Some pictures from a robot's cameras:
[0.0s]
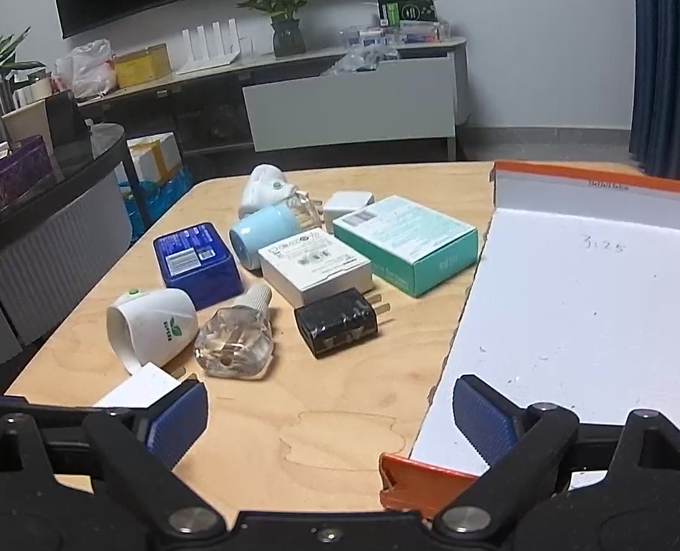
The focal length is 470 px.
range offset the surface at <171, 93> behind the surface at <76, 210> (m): 0.697
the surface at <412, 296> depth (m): 0.301
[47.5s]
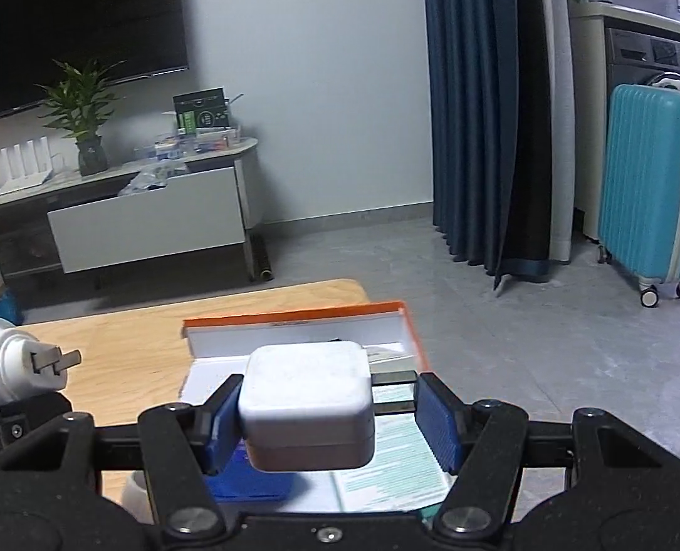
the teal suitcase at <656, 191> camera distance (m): 0.953
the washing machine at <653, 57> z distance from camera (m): 1.191
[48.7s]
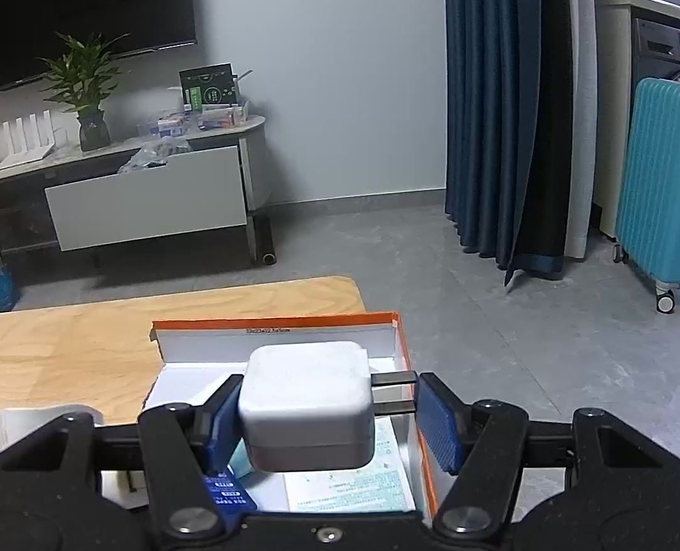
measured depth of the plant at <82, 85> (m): 1.164
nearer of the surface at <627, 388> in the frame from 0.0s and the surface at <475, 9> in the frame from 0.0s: surface at <627, 388> in the frame from 0.0s
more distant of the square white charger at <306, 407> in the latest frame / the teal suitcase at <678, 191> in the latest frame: teal suitcase
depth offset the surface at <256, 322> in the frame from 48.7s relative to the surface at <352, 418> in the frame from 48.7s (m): 0.262
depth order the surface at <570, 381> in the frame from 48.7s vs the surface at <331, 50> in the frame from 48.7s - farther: surface at <331, 50> in the frame from 48.7s
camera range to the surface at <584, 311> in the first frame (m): 0.261
